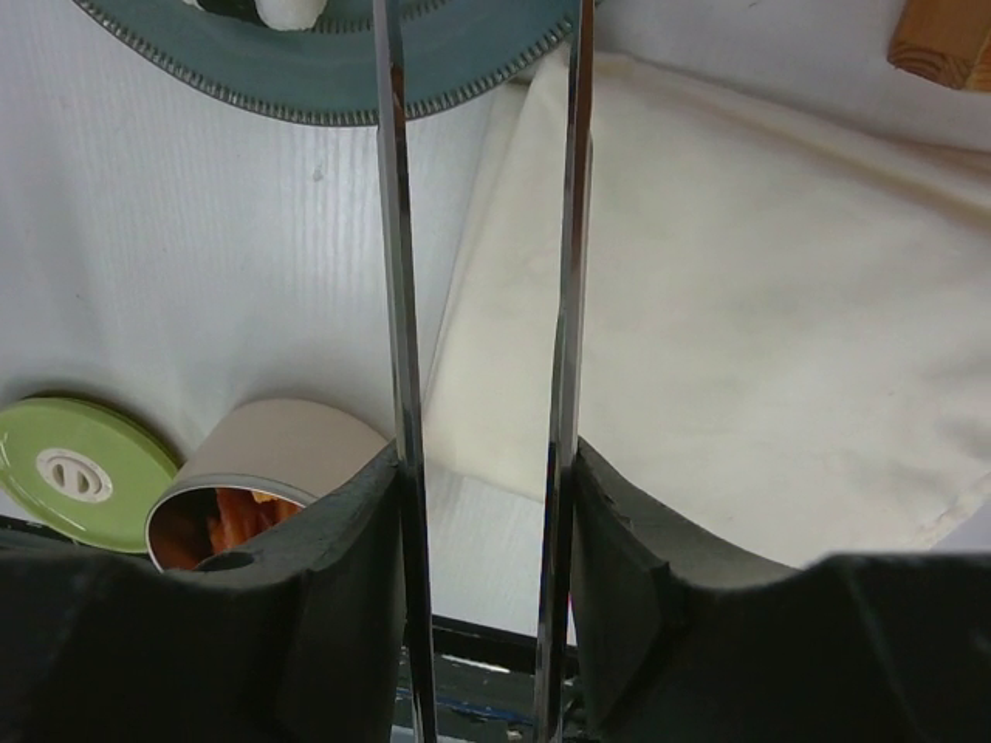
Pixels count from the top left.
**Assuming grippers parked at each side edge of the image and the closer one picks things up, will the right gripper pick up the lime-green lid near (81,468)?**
no

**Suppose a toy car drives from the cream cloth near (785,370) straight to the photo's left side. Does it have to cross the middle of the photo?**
yes

